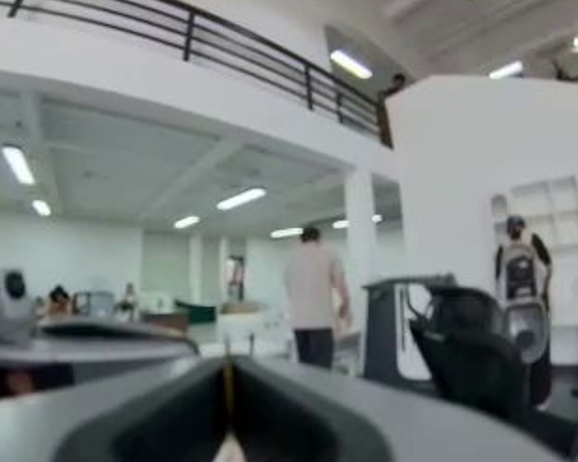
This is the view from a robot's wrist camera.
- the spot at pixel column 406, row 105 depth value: 370.6 cm
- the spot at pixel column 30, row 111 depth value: 157.2 cm
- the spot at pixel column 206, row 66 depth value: 238.5 cm
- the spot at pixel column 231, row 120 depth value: 218.8 cm
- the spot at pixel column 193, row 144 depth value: 290.5 cm
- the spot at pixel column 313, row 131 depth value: 279.5 cm
